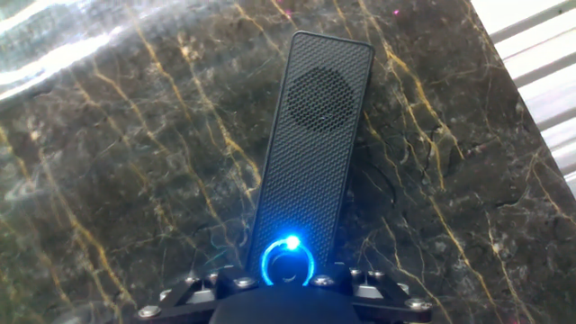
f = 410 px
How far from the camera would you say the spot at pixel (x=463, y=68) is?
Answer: approximately 31.8 cm
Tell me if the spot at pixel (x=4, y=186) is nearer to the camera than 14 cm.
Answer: nope
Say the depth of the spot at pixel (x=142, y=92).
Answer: approximately 33.5 cm
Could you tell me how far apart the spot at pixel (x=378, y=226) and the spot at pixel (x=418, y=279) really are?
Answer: approximately 5.2 cm
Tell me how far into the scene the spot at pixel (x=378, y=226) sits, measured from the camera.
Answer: approximately 32.5 cm
